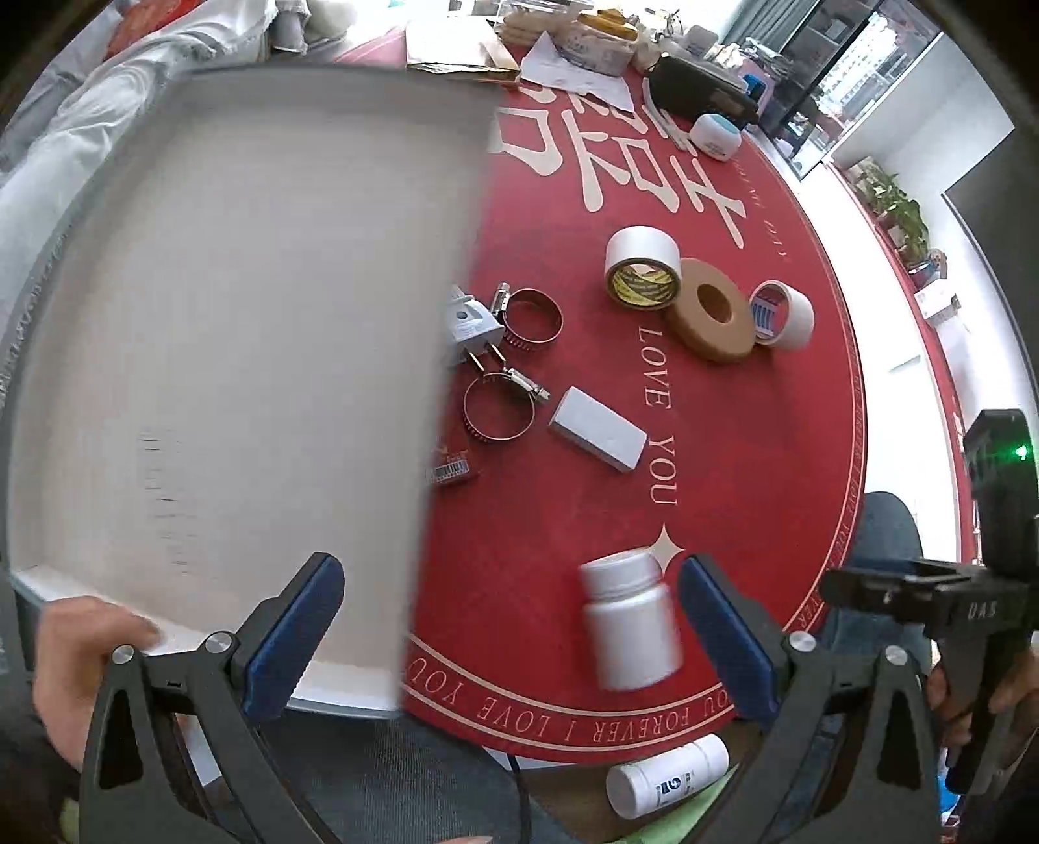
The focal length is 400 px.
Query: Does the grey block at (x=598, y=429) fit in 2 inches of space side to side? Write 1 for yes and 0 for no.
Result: 1
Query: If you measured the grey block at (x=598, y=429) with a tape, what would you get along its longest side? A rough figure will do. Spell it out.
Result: two inches
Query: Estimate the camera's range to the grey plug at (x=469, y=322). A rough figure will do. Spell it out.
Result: eight inches
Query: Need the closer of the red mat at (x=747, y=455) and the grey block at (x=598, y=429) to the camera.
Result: the grey block
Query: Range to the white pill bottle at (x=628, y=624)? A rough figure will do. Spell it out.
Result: seven inches
